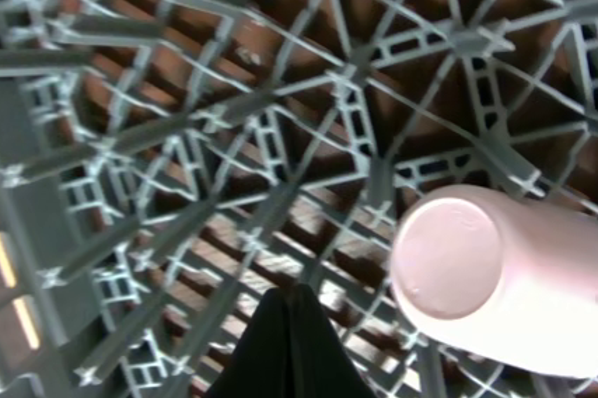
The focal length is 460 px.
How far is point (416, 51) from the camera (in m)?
0.231
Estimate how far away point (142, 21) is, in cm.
24.6
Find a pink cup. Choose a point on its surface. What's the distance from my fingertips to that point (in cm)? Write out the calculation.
Where the fingertips would meet: at (276, 324), depth ≈ 9.5 cm
Pink cup: at (520, 283), depth ≈ 15.0 cm
Ahead = object depth - fingertip depth = 15.0 - 9.5 = 5.5 cm
Right of the fingertips ≈ 8.1 cm
Down from the fingertips ≈ 0.7 cm
Distance = sqrt(ahead^2 + right^2 + down^2) = sqrt(5.5^2 + 8.1^2 + 0.7^2) = 9.8 cm
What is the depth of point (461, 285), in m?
0.157
